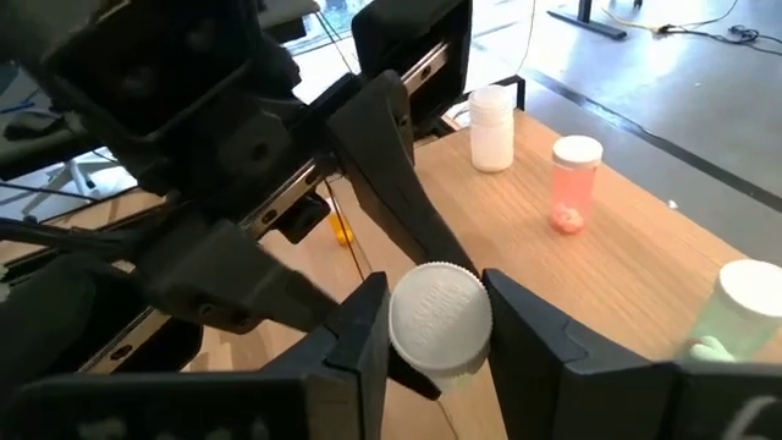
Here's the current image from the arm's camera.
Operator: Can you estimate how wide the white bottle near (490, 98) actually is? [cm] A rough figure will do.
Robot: approx. 3 centimeters
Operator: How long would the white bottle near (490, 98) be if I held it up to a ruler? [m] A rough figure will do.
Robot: approx. 0.06 meters
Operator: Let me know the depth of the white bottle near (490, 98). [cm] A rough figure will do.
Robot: approx. 29 centimeters
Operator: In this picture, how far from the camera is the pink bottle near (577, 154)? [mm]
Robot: approx. 221 millimeters
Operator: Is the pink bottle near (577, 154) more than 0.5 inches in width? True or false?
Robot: true
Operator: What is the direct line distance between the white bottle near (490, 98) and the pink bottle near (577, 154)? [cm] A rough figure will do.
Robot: approx. 9 centimeters
